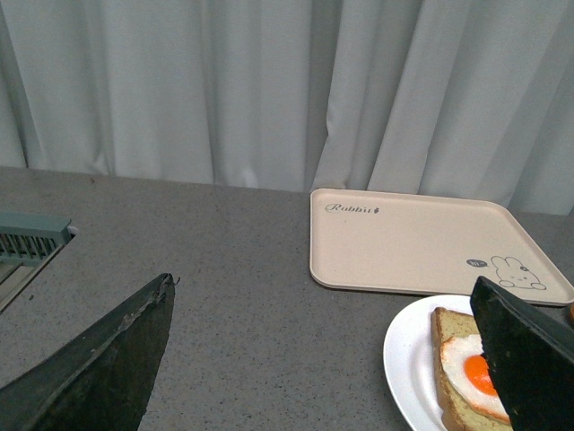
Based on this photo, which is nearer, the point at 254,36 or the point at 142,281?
the point at 142,281

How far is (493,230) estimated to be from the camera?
2.094 ft

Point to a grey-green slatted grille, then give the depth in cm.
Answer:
(27,235), 57.2 cm

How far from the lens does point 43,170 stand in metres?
0.72

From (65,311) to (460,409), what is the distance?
1.465 ft

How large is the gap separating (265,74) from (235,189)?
0.736 ft

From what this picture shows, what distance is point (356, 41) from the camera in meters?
0.54

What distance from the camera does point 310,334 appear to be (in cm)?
42.1

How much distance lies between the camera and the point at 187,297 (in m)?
0.46

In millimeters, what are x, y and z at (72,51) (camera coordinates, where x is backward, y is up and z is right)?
(-596, 284, -360)

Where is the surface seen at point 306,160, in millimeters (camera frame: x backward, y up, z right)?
(-674, 114, 37)

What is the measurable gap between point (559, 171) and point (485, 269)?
284 millimetres

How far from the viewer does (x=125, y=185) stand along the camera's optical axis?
691mm

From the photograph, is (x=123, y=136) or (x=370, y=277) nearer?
(x=370, y=277)

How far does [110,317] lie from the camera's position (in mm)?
78

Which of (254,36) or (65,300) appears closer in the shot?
(65,300)

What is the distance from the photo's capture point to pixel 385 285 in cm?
49.8

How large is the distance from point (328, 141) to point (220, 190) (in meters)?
0.23
